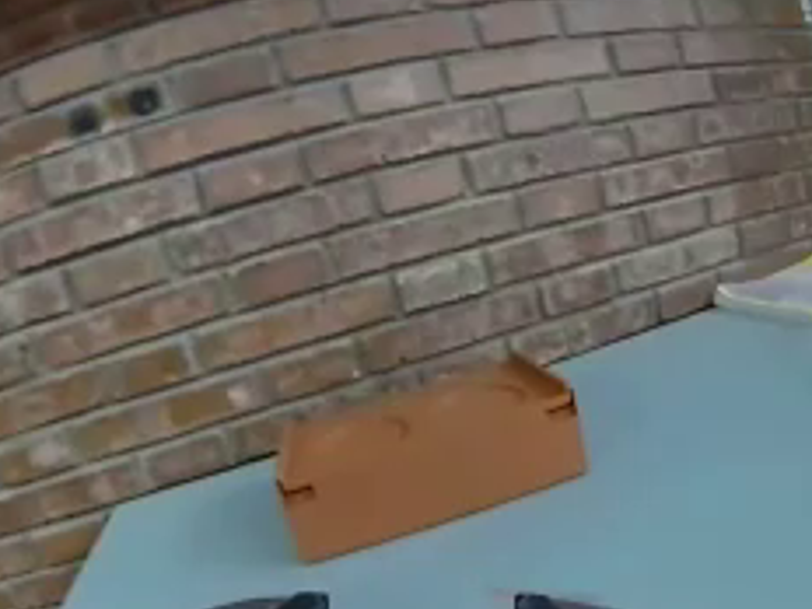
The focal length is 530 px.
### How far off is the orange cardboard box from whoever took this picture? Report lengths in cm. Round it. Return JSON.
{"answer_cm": 40}

